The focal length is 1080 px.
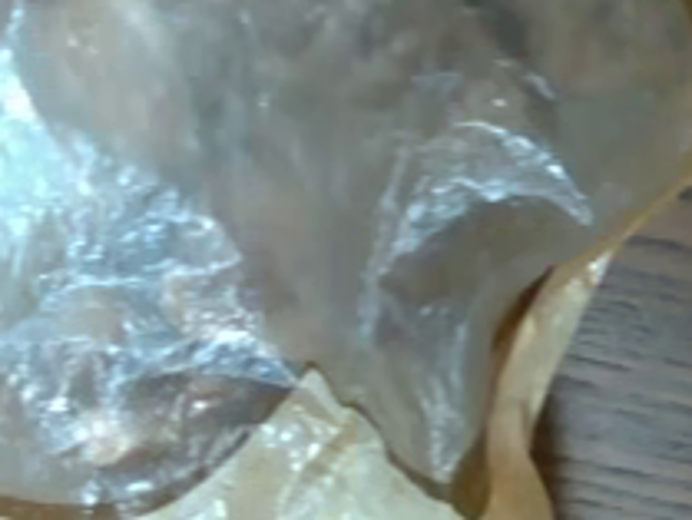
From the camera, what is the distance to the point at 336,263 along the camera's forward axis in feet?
0.431

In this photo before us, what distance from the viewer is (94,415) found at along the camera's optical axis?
154 mm

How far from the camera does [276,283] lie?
0.135 metres

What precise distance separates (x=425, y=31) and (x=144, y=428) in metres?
0.071

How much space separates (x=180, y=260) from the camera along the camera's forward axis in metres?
0.137

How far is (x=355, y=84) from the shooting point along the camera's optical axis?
0.394 feet

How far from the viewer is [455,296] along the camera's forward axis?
13.1 centimetres

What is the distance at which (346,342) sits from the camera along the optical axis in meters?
0.138

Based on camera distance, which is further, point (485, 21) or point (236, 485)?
point (236, 485)

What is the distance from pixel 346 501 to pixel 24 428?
4.8cm

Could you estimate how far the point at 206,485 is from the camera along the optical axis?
0.157 m

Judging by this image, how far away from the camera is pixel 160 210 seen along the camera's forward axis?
134mm

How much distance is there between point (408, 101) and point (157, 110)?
1.19 inches

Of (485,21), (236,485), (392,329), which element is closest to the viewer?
(485,21)

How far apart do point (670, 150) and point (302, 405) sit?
59 mm

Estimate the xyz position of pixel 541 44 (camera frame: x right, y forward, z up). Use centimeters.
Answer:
(2.1, 11.4, 2.3)

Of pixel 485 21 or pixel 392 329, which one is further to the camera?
pixel 392 329

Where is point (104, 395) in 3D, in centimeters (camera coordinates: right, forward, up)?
(-3.4, 15.2, -1.9)

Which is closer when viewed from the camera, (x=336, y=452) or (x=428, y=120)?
(x=428, y=120)

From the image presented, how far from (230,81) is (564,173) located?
39 millimetres

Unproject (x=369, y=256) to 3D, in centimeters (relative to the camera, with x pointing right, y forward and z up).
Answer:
(0.3, 13.0, 0.0)

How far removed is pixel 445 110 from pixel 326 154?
0.050 feet

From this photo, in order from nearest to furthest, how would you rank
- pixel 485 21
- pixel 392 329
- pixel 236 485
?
pixel 485 21
pixel 392 329
pixel 236 485
